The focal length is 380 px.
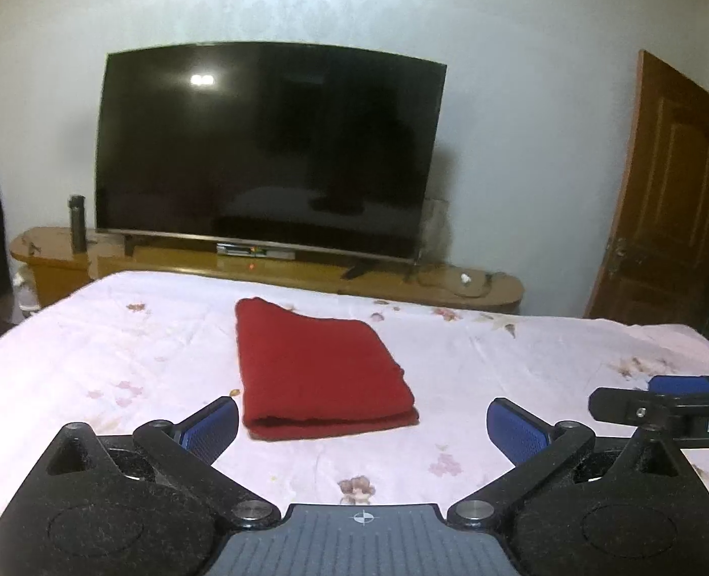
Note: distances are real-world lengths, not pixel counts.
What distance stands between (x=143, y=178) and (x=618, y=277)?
6.930 ft

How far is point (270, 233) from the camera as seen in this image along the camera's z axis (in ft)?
4.12

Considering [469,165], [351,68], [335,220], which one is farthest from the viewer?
[469,165]

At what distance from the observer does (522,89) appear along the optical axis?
4.504 feet

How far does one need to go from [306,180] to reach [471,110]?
781mm

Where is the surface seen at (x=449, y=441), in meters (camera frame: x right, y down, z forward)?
(0.129, 0.207, 0.475)

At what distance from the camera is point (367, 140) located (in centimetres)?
115.9

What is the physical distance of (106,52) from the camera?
1.16 meters

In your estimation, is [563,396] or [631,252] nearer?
[563,396]

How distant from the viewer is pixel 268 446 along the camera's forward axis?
418 millimetres

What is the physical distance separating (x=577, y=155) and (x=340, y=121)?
114.7 cm

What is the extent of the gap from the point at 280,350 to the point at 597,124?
175.4 centimetres

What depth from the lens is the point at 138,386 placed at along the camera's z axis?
0.46 meters

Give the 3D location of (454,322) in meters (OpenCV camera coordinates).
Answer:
(0.225, 0.078, 0.838)

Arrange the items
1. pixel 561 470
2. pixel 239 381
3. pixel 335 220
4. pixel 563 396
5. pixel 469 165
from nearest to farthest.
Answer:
pixel 561 470
pixel 239 381
pixel 563 396
pixel 335 220
pixel 469 165

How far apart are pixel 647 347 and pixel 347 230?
104.1cm

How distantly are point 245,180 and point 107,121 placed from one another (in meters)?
0.58

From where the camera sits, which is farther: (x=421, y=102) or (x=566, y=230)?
(x=566, y=230)

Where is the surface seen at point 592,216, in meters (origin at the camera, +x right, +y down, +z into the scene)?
(1.173, -0.373, 1.595)

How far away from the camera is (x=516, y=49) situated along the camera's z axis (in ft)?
4.29

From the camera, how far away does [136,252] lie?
121.2cm

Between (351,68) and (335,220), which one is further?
(335,220)

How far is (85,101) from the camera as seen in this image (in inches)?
47.68
